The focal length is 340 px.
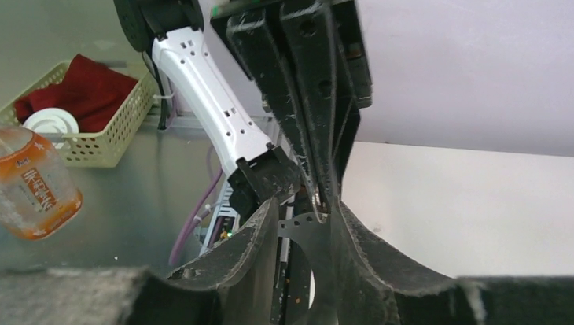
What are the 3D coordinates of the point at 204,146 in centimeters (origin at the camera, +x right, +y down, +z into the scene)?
(-16.7, -3.1, 69.8)

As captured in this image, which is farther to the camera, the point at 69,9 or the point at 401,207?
the point at 69,9

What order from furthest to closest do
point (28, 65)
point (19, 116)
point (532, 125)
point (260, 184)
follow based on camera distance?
1. point (28, 65)
2. point (532, 125)
3. point (19, 116)
4. point (260, 184)

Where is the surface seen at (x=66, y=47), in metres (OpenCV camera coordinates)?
(-0.487, -0.254, 0.780)

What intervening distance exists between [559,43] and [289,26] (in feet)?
2.247

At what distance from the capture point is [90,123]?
68.5cm

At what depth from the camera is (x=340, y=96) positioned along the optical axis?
0.698 feet

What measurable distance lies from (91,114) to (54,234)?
27.3cm

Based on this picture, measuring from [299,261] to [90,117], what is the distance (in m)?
0.508

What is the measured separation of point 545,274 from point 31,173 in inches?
29.15

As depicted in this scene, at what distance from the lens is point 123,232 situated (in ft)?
1.751

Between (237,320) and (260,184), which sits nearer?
(237,320)

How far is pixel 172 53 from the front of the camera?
43.1cm

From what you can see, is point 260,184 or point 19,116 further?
point 19,116

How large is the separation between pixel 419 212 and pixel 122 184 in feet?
1.711

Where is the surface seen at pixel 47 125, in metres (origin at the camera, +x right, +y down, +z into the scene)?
(-0.433, -0.067, 0.637)

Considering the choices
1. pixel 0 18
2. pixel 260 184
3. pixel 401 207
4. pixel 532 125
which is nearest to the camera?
pixel 260 184

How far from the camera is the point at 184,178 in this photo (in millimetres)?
628

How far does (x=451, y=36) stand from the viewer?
0.614m

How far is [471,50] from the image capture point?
24.60 inches

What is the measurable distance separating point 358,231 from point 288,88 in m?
0.101

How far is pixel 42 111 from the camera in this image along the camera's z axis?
0.647 metres

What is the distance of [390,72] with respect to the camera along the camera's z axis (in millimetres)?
673
